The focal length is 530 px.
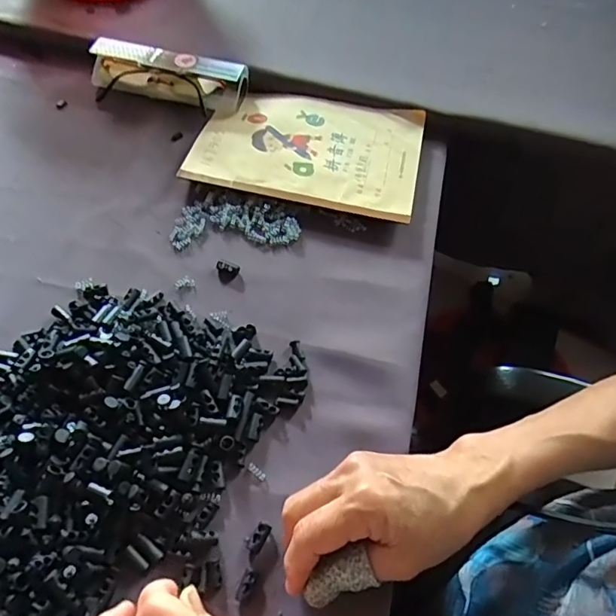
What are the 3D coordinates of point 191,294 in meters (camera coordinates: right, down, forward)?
(-0.093, -0.011, 0.421)

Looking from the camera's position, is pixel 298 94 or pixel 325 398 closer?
pixel 325 398

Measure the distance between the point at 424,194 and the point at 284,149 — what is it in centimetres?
13.8

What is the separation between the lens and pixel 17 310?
1.316 ft

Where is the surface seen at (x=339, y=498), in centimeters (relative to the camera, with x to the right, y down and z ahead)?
(1.7, 10.3, 28.5)

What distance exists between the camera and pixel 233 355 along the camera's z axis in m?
0.38

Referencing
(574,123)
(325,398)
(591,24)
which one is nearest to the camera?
(325,398)

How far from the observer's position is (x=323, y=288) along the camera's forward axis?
433 millimetres

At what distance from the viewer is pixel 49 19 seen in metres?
0.59

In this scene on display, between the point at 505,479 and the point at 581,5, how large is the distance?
26.11 inches

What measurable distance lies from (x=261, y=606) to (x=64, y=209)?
0.35 m

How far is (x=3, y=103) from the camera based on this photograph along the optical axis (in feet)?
1.73

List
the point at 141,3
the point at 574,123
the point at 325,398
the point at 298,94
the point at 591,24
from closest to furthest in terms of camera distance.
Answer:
the point at 325,398 → the point at 298,94 → the point at 141,3 → the point at 591,24 → the point at 574,123

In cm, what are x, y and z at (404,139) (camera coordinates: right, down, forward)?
(9.3, -16.3, 51.1)

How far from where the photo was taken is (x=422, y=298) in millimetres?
435

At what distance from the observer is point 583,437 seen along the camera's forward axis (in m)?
0.31

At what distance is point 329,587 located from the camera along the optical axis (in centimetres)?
29.2

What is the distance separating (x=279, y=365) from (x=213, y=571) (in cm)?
14.3

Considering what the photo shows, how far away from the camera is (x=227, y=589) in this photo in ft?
1.03

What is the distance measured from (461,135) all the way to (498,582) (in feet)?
1.33

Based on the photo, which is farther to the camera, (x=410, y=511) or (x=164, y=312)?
(x=164, y=312)

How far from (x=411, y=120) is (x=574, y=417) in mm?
331
